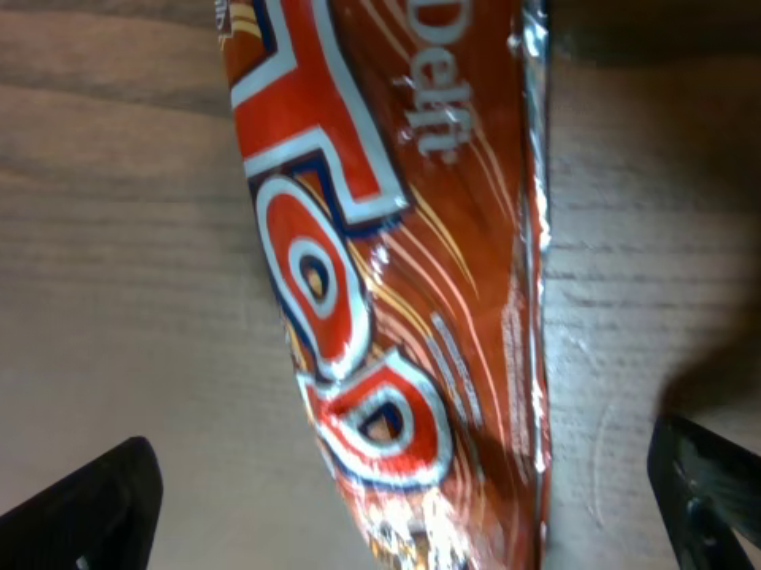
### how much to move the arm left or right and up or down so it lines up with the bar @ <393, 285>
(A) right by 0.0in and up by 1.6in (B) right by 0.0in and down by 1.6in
(A)

